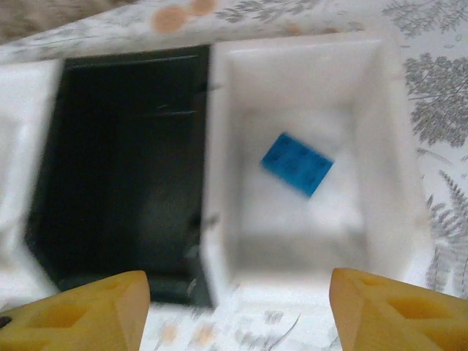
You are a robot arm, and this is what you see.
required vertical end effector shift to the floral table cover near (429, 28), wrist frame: 3 inches up
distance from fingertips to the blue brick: 6 inches
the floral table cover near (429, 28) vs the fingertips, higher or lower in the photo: higher
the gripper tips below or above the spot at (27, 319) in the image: above
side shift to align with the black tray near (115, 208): 4 inches left
